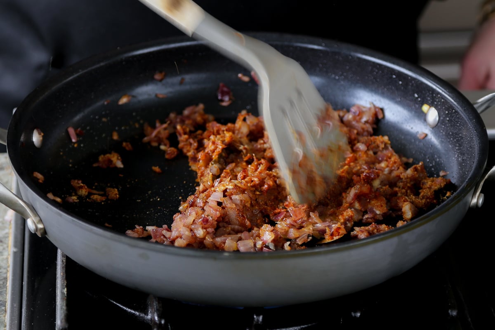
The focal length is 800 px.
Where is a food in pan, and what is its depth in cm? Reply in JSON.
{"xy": [262, 195], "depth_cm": 47.6}
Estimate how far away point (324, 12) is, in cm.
63.0
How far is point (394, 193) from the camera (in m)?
0.486
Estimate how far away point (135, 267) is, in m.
0.389
